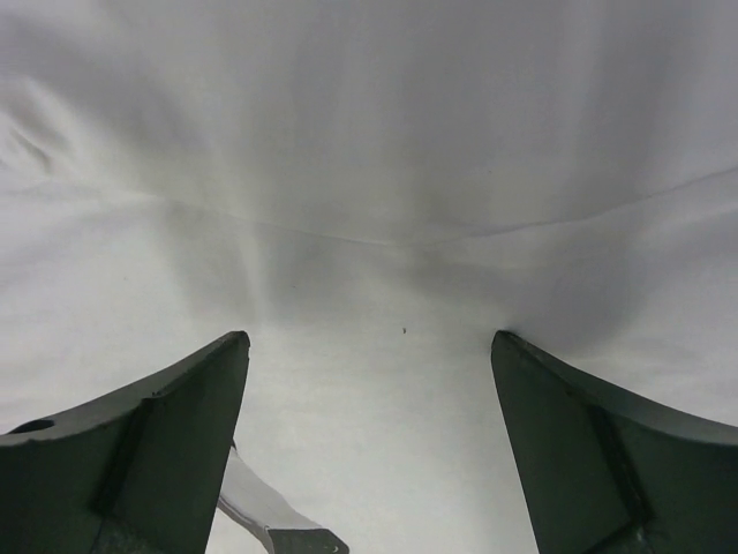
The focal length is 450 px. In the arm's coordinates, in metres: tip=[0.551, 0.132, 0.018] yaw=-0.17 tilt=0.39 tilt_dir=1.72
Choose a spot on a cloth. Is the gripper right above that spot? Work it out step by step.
Cloth: at (370, 185)
Spot straight below the gripper: (370, 331)
Offset right in the image ≈ 0.001 m
Offset up in the image ≈ 0.051 m
Image right, in the arm's axes = (cos(yaw), sin(yaw)) = (cos(-0.17), sin(-0.17)) = (0.986, -0.169)
Image up, in the arm's axes = (-sin(yaw), cos(yaw)) = (0.169, 0.986)
Move = offset right * image right + offset up * image up = 0.001 * (0.986, -0.169) + 0.051 * (0.169, 0.986) = (0.010, 0.050) m
Goal = tip + move = (0.551, 0.132) + (0.010, 0.050) = (0.561, 0.182) m
Distance to move = sqrt(0.010^2 + 0.050^2) = 0.051 m
Lined up (within 0.02 m)? 0.051 >= 0.02, so no
